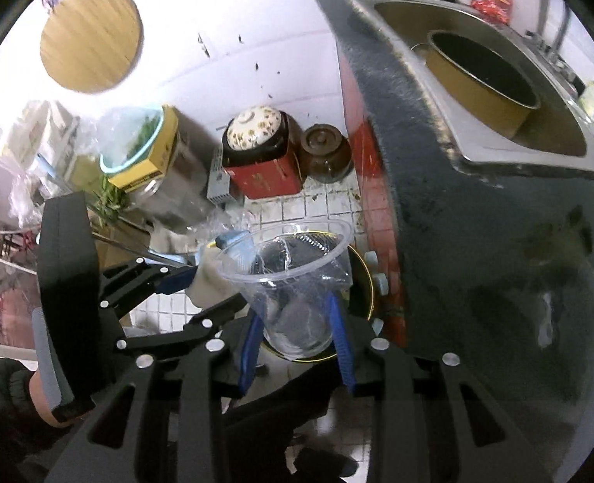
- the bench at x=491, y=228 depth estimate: 13.4 cm
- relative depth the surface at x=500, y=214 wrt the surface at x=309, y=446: -57.6 cm
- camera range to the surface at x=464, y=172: 15.0 cm
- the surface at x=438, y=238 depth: 14.3 cm
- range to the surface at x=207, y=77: 67.7 cm
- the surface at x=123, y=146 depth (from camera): 60.5 cm
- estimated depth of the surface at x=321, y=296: 11.3 cm
